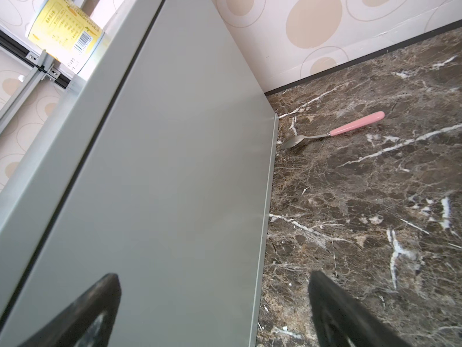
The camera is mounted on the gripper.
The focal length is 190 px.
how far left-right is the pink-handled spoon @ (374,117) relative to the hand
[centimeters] Approximately 27.8 centimeters to the right.
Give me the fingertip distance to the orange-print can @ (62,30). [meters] About 0.333 meters.
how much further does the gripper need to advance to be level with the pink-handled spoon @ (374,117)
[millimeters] 269 millimeters ahead.
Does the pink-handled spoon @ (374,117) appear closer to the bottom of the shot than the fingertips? No.
